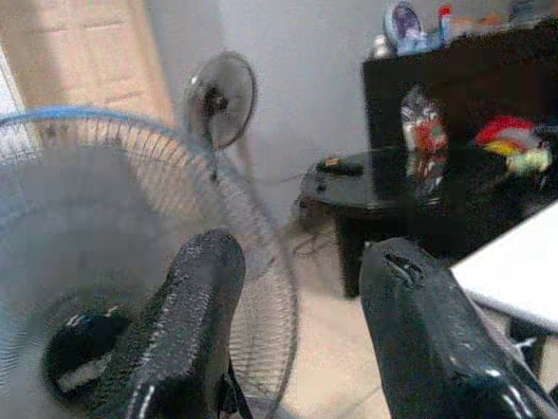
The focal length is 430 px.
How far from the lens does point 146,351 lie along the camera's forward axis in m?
0.060

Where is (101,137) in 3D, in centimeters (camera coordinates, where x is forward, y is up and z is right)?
(36.6, 6.2, -15.1)

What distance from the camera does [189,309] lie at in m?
0.067

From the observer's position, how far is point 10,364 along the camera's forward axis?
335 mm

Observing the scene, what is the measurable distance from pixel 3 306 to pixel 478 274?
1.402 feet

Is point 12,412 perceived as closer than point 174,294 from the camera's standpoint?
No

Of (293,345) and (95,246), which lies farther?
(293,345)

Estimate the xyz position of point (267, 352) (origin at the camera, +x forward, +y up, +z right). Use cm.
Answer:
(44.0, -14.7, -1.1)

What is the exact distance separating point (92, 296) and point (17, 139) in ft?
0.469

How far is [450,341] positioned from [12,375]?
14.97 inches

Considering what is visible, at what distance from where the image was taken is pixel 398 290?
0.077 metres

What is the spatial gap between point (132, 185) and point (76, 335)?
13.3 cm

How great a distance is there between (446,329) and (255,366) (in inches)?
15.79

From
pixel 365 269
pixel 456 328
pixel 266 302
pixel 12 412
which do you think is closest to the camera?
pixel 456 328

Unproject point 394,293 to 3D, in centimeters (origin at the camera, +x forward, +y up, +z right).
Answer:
(7.9, -1.5, 2.1)

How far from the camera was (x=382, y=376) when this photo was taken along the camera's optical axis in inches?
3.48

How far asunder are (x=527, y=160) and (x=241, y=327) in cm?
118.7

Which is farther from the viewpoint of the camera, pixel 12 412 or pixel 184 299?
pixel 12 412

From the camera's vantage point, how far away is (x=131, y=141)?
1.228 feet

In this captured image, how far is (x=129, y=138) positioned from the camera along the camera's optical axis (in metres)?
0.374

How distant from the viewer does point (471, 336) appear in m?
0.062

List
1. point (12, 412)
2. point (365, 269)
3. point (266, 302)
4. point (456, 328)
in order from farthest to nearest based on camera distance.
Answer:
point (266, 302) → point (12, 412) → point (365, 269) → point (456, 328)

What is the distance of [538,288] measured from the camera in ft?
1.284
